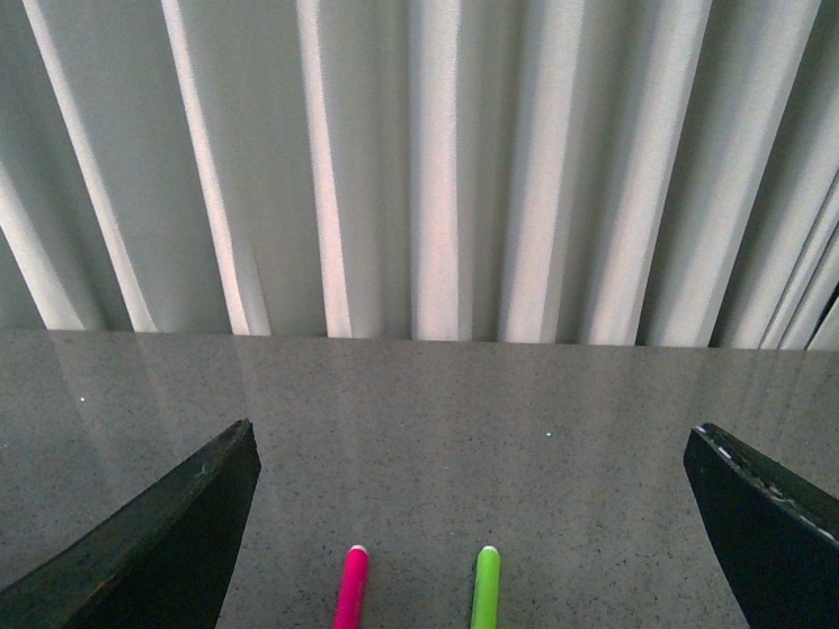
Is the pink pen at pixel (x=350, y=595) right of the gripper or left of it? Should be left.
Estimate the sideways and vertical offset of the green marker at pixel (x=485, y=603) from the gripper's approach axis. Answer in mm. The in-plane displacement from the gripper axis to the green marker at pixel (x=485, y=603) amounts to 36 millimetres right and 268 millimetres down.
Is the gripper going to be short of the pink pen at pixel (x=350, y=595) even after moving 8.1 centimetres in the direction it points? yes
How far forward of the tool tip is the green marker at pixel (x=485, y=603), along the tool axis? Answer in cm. The green marker at pixel (x=485, y=603) is 13.0 centimetres ahead.
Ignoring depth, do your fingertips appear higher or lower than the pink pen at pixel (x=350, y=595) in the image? The fingertips are higher in the image.
